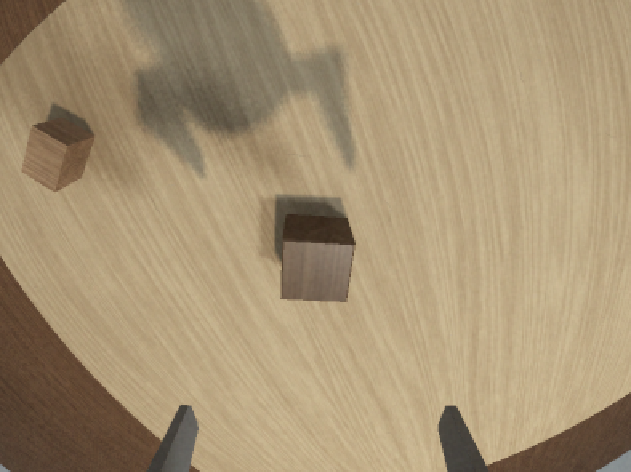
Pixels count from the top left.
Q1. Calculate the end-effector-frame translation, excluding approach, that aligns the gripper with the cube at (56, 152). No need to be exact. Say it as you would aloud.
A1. Left: eighteen centimetres, then up: nine centimetres.

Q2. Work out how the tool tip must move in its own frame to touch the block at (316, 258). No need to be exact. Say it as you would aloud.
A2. Left: zero centimetres, then up: one centimetre, then forward: twelve centimetres.

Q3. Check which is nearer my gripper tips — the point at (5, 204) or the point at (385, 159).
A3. The point at (385, 159).

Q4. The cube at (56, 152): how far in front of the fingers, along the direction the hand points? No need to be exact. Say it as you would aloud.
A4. Eleven centimetres.

